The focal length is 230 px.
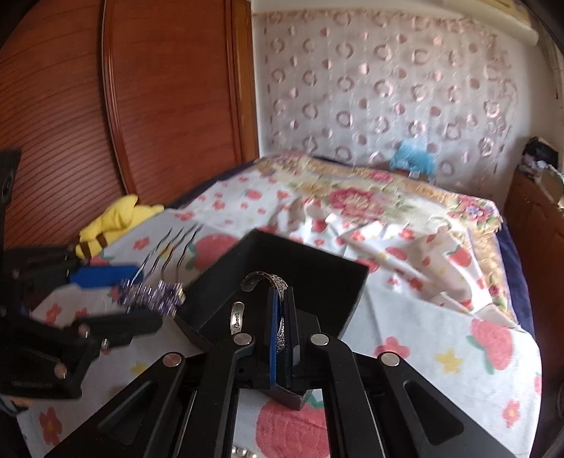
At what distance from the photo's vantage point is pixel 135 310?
99mm

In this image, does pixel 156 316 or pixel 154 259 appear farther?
pixel 154 259

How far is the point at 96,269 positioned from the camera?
0.382 feet

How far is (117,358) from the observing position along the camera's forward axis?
160 mm

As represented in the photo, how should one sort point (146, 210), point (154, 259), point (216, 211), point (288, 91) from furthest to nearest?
point (288, 91), point (216, 211), point (146, 210), point (154, 259)

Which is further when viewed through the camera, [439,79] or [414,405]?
[439,79]

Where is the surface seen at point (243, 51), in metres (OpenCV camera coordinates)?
(-0.354, -1.656, 1.596)

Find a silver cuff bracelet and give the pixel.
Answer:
[267,281]

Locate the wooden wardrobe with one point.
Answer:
(153, 102)

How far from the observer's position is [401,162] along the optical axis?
1.608 meters

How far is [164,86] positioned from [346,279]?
100.3 centimetres

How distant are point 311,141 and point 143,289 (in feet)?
6.819

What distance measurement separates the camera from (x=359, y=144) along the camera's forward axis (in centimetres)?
178.8

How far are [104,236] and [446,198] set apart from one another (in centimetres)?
144.6

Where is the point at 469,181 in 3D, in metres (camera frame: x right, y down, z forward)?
(1.541, -0.409, 1.351)

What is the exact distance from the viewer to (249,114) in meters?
1.990

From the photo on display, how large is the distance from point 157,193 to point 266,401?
0.950 m

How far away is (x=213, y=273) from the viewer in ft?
0.654

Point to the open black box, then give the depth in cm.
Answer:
(318, 263), 20.8 cm

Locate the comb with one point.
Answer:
(153, 294)

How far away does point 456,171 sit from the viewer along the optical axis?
1395 mm
